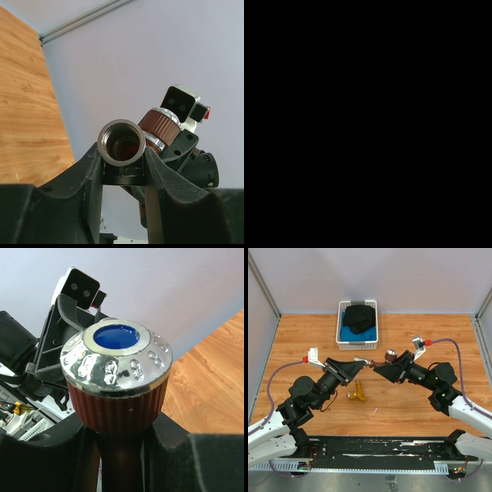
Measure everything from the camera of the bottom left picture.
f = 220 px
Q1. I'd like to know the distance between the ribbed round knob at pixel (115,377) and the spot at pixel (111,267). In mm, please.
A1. Straight line: 660 millimeters.

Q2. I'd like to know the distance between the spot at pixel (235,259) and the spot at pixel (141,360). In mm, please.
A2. Straight line: 776 millimeters.

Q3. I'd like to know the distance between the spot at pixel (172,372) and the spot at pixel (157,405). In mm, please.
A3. Straight line: 659 millimeters.

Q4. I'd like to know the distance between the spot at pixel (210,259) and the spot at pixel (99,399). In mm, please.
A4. Straight line: 746 millimeters.

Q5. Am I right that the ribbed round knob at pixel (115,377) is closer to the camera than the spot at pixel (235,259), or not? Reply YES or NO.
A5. YES

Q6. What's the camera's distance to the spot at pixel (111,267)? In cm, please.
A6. That's 65.3 centimeters.

